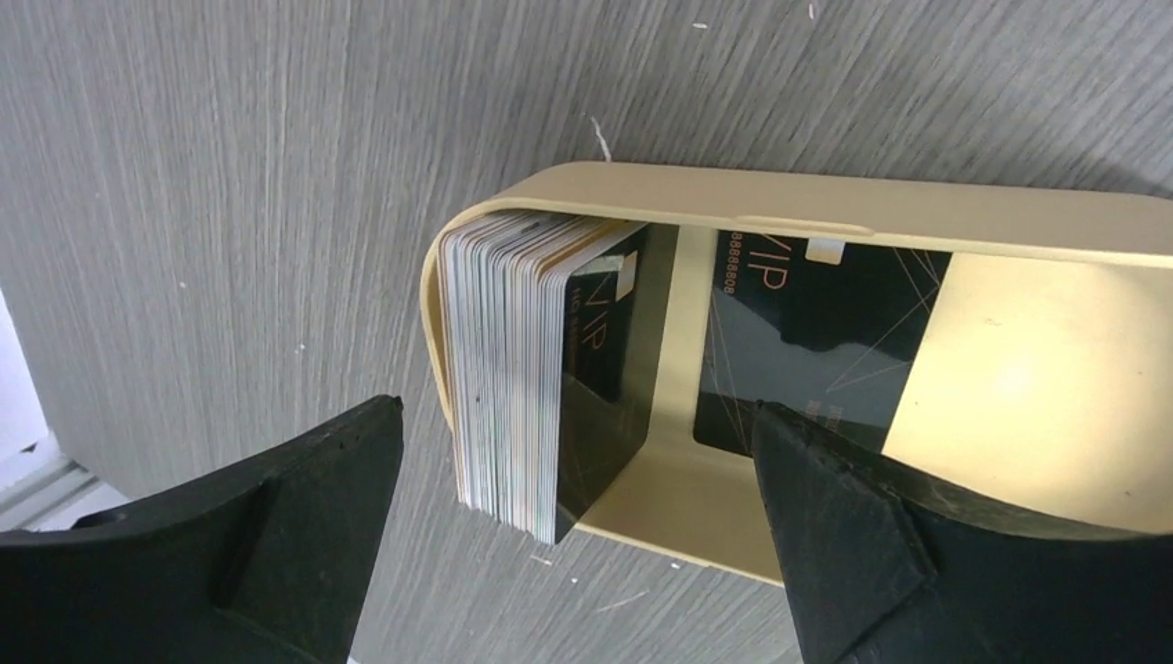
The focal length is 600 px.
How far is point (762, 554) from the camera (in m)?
0.17
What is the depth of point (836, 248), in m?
0.15
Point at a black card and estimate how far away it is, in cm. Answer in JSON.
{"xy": [816, 324], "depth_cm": 15.8}
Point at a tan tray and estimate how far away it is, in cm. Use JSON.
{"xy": [678, 508], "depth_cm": 18.2}
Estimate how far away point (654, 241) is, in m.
0.15
